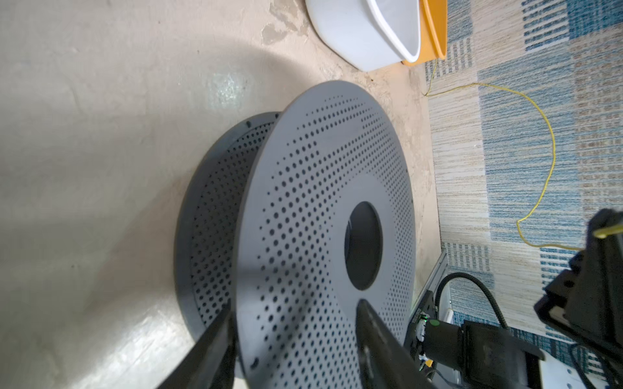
How would the gripper need to translate, in its own coordinates, for its tips to touch the white bin at (371, 30)? In cm, please. Return JSON. Count left and up and forward as positive. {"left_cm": -6.9, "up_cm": 11.9, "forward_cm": 17.5}
In the gripper frame, where vertically is the grey perforated plastic spool at (208, 214) compared with the gripper's line of pointing? In cm, please. Return JSON. Positive means up. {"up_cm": 1.5}
What advance is still needed to bring the fingertips level with the grey perforated plastic spool at (208, 214)? In cm, please. Return JSON. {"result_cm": 5.1}
Do I correct left or right to get aligned with the grey perforated plastic spool at (208, 214)? Return JSON. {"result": "left"}
